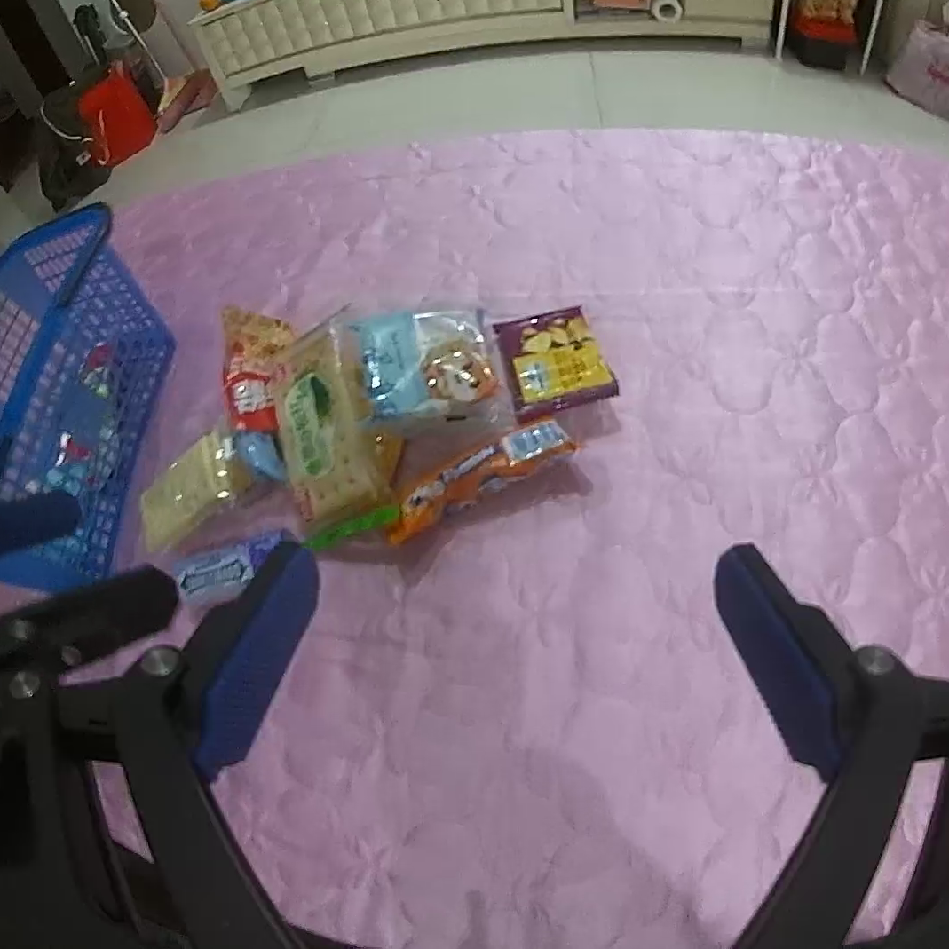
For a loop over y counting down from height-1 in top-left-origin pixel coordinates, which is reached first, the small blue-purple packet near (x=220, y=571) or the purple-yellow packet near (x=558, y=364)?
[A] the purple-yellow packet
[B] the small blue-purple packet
[B] the small blue-purple packet
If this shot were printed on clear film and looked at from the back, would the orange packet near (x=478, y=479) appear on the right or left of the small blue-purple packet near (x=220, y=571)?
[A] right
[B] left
[B] left
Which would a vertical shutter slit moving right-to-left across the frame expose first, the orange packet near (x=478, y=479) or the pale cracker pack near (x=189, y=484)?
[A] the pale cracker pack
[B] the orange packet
[B] the orange packet
